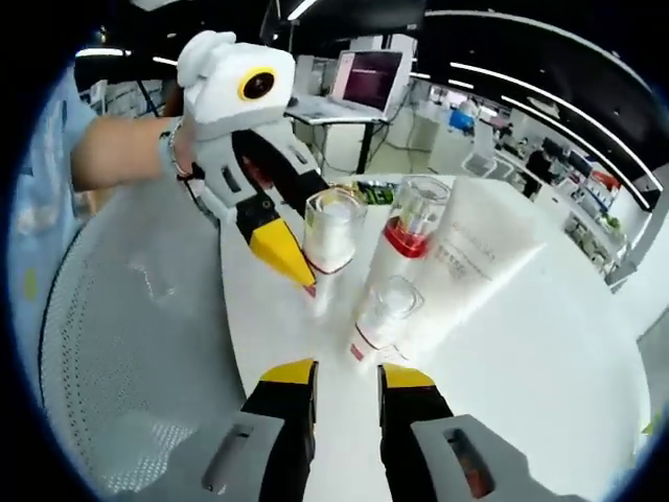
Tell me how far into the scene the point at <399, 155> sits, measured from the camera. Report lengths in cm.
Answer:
291.1
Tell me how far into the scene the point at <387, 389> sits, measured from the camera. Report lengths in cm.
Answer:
8.2
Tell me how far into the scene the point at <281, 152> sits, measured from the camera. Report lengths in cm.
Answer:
14.9
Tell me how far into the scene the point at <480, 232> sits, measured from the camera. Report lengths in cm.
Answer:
10.3
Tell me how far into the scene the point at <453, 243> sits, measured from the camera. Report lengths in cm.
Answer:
11.8
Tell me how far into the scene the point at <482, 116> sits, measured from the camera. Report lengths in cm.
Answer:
304.8
